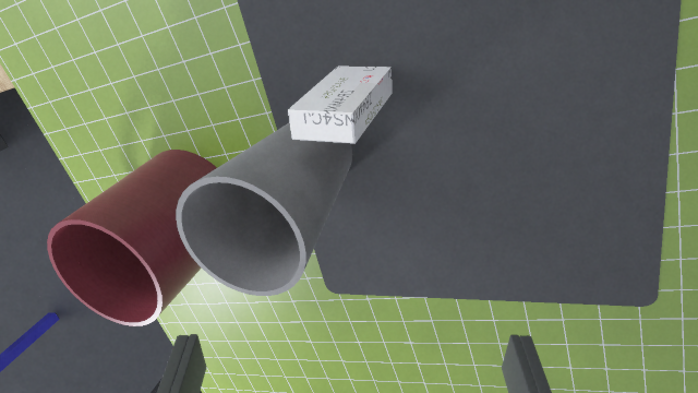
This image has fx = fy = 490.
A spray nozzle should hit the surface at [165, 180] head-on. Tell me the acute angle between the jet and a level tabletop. approximately 0 deg
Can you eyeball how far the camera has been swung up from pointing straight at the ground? approximately 36 deg
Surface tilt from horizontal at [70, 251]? approximately 90 deg
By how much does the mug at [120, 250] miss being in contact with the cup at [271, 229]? approximately 0.044 m
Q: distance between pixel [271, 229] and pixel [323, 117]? approximately 0.090 m
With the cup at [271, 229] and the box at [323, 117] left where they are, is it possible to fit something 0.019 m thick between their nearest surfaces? no
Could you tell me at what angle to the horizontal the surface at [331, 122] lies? approximately 0 deg
